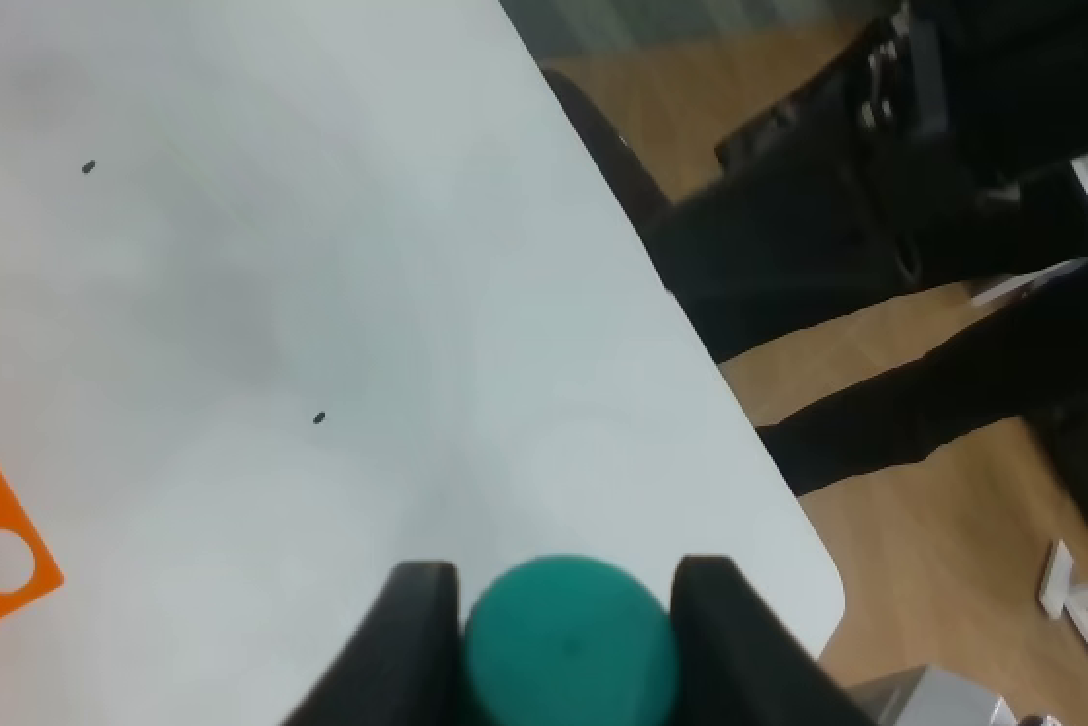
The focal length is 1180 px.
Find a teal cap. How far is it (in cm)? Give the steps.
Position in the image: (569, 678)
Edge pixels: (461, 678), (678, 693)
Apparent size = √((678 − 461)² + (693 − 678)²) = 218 px
Physical size ≈ 1.9 cm
Distance = focal length × physical size ÷ apparent size = 1180 × 1.9 ÷ 218 = 10.3 cm
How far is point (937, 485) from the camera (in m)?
2.554
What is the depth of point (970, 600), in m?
2.411
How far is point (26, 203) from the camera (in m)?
0.407
